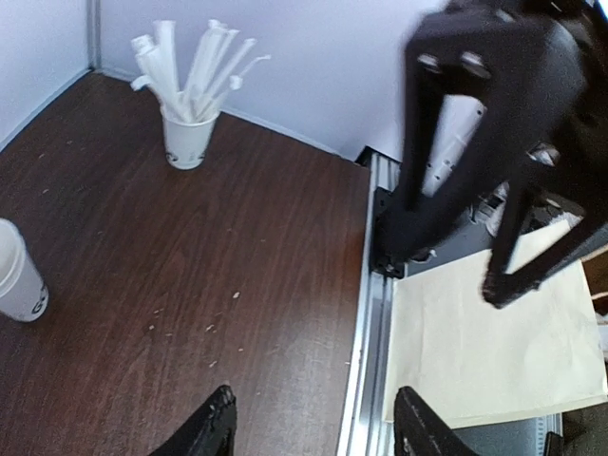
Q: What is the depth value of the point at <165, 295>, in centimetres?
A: 39 centimetres.
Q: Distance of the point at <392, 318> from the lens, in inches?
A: 19 inches.
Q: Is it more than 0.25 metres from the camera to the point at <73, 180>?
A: Yes.
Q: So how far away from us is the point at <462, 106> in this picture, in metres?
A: 0.52 metres.
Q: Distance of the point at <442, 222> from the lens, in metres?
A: 0.08 metres.
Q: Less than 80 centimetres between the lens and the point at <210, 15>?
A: Yes.
